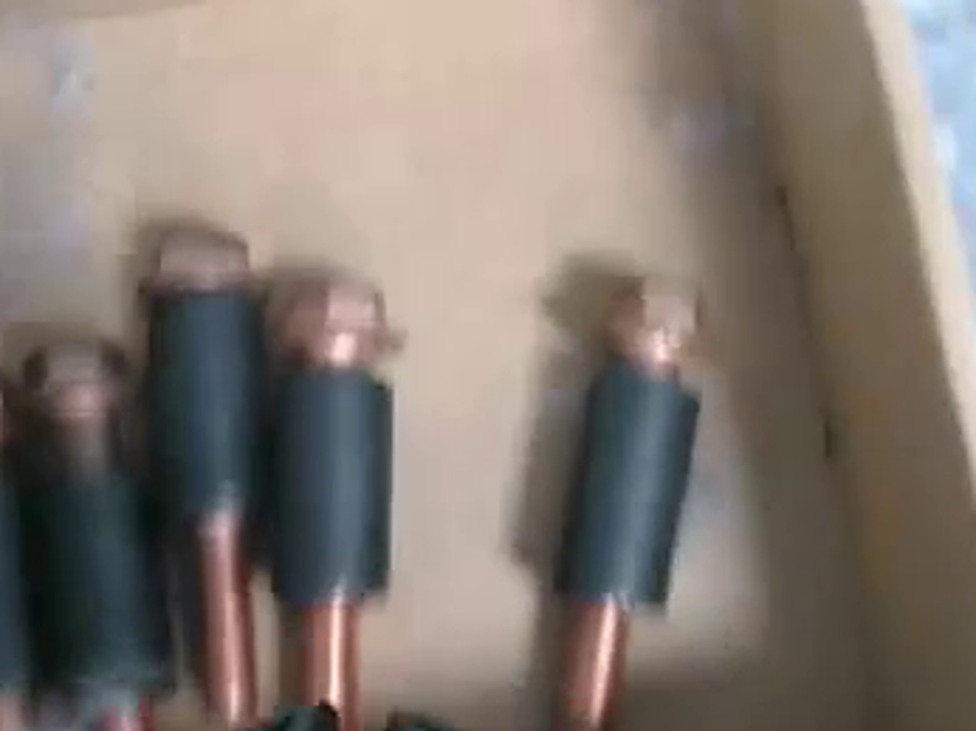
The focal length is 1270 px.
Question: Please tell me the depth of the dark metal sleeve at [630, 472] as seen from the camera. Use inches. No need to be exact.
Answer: 7

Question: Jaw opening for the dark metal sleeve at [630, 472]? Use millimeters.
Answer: 17

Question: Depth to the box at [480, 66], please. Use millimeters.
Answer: 214

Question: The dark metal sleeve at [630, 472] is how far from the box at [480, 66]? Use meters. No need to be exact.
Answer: 0.08

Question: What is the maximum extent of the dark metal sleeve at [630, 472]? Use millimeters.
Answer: 34

